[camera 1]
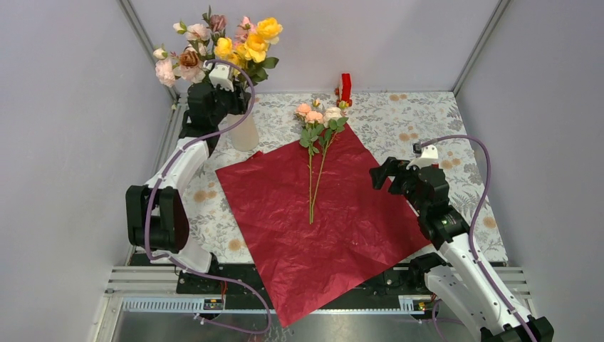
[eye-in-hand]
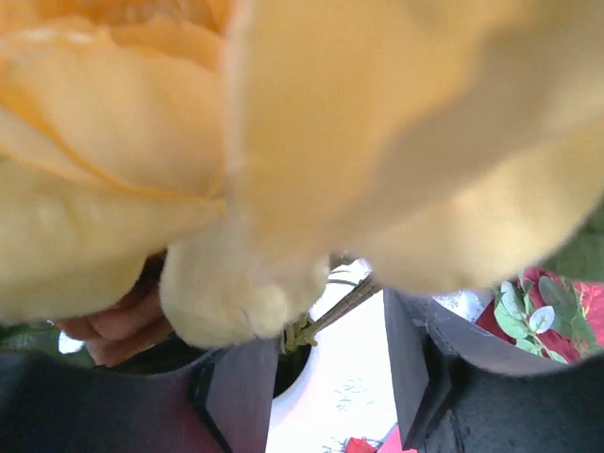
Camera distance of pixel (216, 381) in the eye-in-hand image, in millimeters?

69

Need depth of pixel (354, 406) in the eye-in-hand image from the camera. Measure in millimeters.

363

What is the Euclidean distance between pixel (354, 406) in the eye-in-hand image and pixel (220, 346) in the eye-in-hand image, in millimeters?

323

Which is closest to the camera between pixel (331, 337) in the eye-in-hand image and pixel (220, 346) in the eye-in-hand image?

pixel (220, 346) in the eye-in-hand image

